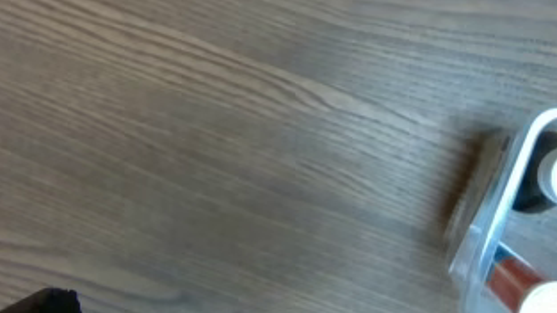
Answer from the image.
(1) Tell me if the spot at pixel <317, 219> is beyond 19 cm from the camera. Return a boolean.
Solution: True
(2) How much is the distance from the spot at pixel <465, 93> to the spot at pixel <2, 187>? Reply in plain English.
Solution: A straight line from the spot at pixel <465, 93> to the spot at pixel <2, 187> would be 31.0 cm long.
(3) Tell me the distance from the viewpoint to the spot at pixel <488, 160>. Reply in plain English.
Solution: Relative to the camera, the spot at pixel <488, 160> sits at a depth of 38.0 cm.
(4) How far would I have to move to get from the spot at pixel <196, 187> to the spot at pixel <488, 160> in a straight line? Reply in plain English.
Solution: The estimated distance from the spot at pixel <488, 160> to the spot at pixel <196, 187> is 19.6 cm.
